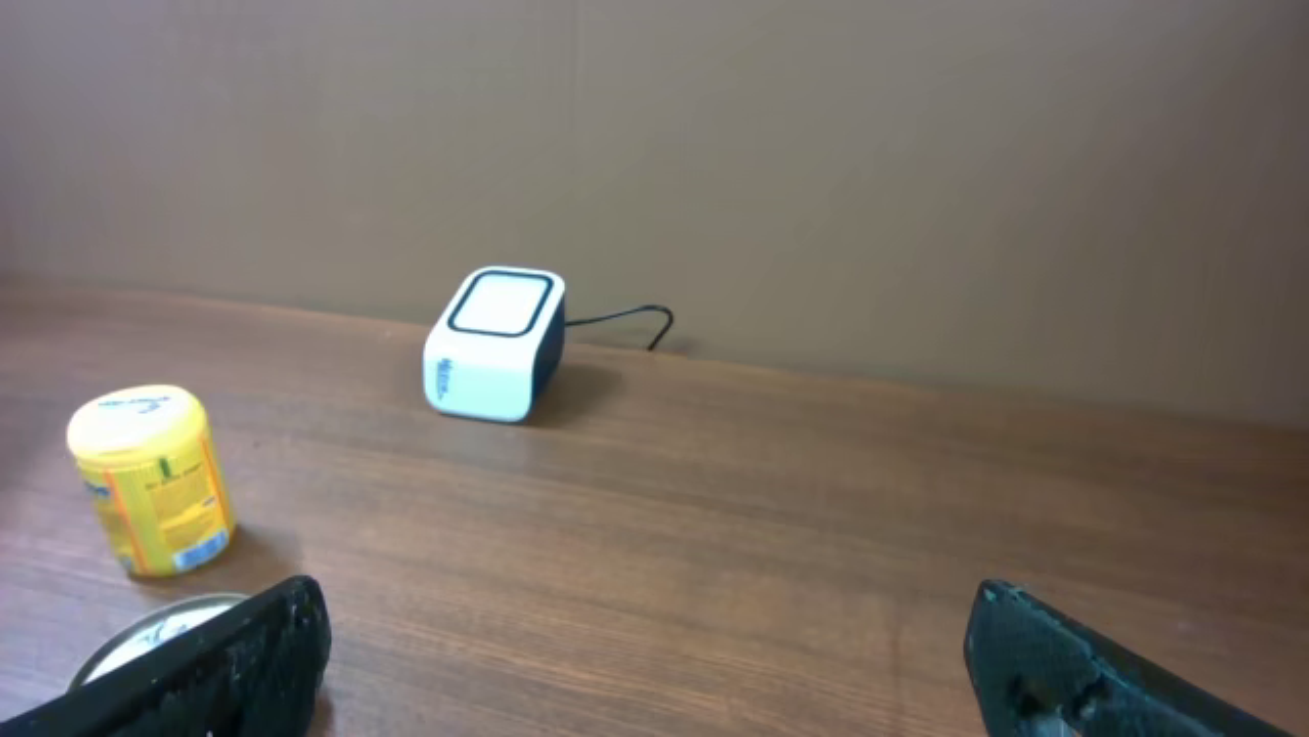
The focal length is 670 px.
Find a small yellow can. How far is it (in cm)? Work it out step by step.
Position in the image: (138, 430)
Endpoints: (124, 389), (184, 569)
Size in the image = sqrt((184 - 124)^2 + (569 - 389)^2) = 190 px
Real size ≈ 10.1 cm
Distance = focal length * real size / size in the image = 670 * 10.1 / 190 = 35.6 cm
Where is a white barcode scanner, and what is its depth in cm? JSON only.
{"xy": [493, 351], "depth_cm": 50.5}
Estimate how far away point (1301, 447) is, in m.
0.535
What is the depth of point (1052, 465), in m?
0.494
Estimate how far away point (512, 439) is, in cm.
50.0
